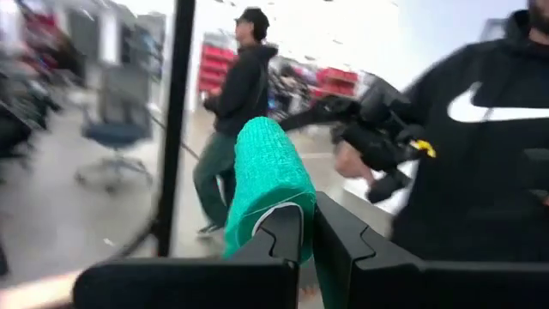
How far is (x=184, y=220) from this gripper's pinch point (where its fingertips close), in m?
2.526

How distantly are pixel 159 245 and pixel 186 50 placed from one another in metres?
0.448

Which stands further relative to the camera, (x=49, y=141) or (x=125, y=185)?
(x=49, y=141)

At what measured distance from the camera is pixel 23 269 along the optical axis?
161.6cm

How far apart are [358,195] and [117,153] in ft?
9.946

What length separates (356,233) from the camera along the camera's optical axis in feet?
0.229

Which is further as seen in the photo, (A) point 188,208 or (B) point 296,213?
(A) point 188,208

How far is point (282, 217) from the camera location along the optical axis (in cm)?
8.0

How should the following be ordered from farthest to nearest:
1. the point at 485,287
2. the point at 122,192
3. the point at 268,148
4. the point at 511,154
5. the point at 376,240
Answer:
the point at 122,192, the point at 511,154, the point at 268,148, the point at 376,240, the point at 485,287

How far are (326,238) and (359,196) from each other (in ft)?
12.287

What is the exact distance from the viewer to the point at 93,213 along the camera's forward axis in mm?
2251

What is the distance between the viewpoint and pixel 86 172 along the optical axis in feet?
9.316

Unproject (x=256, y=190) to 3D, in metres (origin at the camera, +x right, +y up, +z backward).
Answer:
(-0.007, -0.012, -0.097)

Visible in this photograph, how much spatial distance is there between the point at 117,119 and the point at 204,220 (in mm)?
1419

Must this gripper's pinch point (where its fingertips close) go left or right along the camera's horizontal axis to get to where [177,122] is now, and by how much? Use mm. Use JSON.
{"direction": "left", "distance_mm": 212}

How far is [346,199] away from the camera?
3495 millimetres

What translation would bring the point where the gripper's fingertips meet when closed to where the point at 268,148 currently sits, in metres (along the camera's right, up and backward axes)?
(-0.014, 0.023, -0.015)

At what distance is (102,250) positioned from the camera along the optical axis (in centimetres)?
190.3

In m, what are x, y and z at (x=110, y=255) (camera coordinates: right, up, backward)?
(-1.129, -0.670, -1.872)

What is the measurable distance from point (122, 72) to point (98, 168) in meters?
1.051

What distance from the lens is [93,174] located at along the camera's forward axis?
2819 millimetres

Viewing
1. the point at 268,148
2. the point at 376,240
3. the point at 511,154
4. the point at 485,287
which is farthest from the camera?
the point at 511,154

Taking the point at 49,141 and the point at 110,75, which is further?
the point at 49,141

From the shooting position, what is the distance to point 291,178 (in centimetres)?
9.7

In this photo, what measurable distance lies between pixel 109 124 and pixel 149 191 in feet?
2.578

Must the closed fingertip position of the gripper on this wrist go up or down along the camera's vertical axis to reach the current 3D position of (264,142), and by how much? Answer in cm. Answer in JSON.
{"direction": "up", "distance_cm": 2.6}

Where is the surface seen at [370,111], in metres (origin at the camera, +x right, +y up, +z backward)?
(0.154, 0.075, -0.454)
